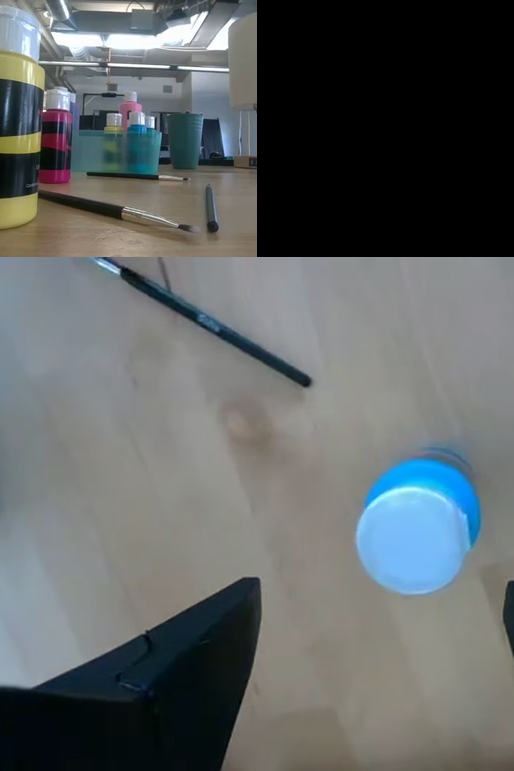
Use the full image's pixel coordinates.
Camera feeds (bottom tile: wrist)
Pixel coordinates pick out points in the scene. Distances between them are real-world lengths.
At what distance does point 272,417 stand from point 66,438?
12.1cm

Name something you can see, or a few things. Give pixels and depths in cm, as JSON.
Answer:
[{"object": "blue bottle", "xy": [420, 526], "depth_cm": 10.6}]

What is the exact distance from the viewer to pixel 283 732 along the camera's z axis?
0.828 feet

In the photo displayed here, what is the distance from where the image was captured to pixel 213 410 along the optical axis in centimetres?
23.1

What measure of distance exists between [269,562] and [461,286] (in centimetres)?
15.1

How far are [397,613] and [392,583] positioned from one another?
4.38 inches

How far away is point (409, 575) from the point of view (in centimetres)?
10.8

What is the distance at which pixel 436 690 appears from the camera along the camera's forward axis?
0.21 metres

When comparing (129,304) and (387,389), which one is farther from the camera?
(129,304)

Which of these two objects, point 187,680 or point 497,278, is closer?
point 187,680

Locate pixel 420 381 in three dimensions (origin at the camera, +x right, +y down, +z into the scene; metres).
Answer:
(0.069, -0.056, 0.188)

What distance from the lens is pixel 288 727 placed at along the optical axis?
0.25m

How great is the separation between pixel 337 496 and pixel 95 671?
160 mm

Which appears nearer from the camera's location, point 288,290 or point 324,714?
point 288,290

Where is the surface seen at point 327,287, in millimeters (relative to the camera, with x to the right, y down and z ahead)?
(31, -98, 197)

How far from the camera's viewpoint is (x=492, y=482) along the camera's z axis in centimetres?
18.3

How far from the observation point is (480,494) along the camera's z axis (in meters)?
0.19

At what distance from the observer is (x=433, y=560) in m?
0.10
